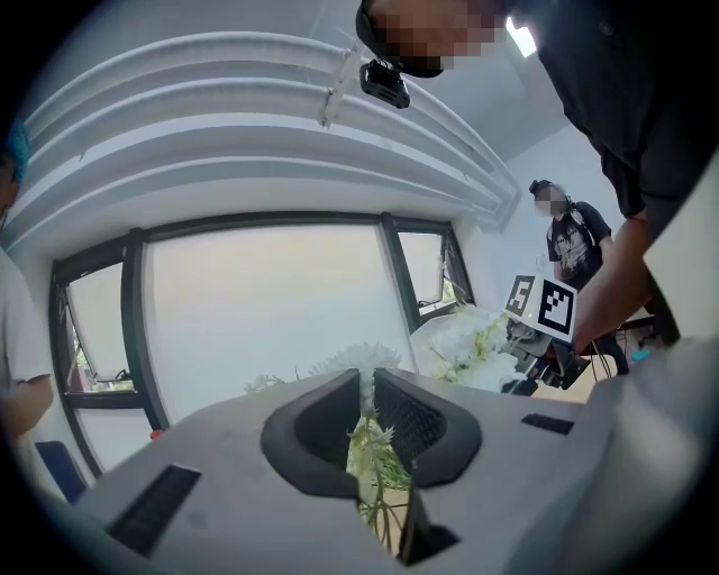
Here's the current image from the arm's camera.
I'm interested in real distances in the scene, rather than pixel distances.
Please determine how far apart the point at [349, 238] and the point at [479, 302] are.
1520 millimeters
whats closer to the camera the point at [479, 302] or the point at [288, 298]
the point at [288, 298]
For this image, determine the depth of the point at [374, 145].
775 millimeters
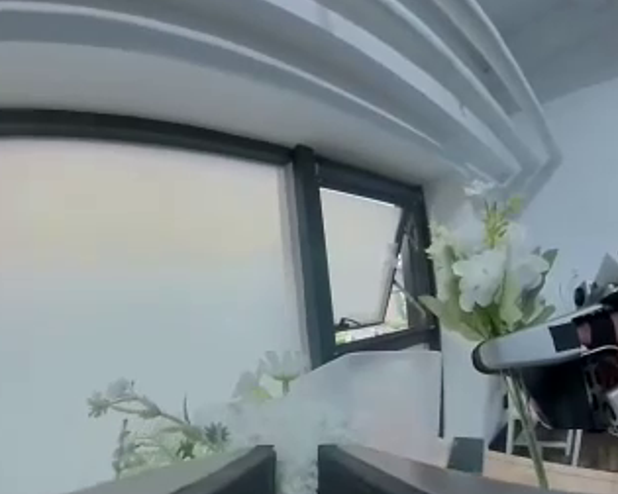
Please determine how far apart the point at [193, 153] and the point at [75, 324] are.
646 millimeters
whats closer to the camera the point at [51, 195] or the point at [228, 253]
the point at [51, 195]
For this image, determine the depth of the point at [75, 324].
649 millimeters
